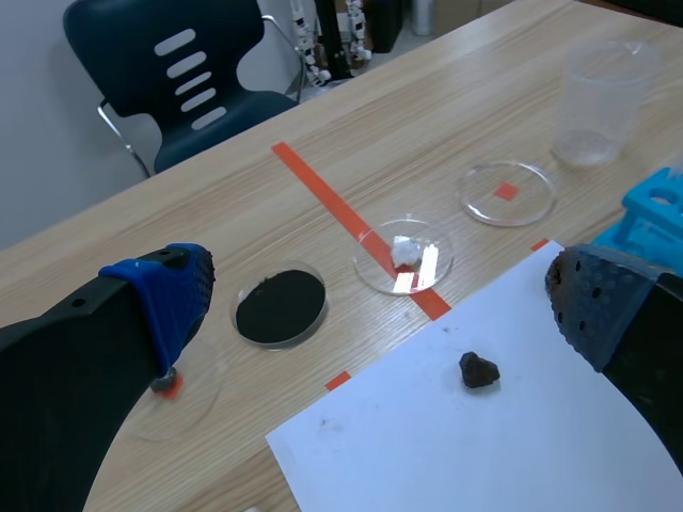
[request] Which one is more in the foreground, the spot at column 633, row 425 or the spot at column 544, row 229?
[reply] the spot at column 633, row 425
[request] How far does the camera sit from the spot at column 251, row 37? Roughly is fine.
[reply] approximately 117cm
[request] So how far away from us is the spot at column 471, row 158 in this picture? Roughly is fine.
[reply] approximately 47cm
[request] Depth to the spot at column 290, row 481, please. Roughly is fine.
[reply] approximately 29cm
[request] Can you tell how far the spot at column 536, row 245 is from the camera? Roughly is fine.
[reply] approximately 38cm
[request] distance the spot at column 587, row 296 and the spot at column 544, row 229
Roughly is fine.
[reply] approximately 33cm
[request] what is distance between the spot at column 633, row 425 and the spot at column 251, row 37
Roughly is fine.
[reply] approximately 124cm
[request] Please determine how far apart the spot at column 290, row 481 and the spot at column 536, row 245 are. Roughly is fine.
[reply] approximately 29cm
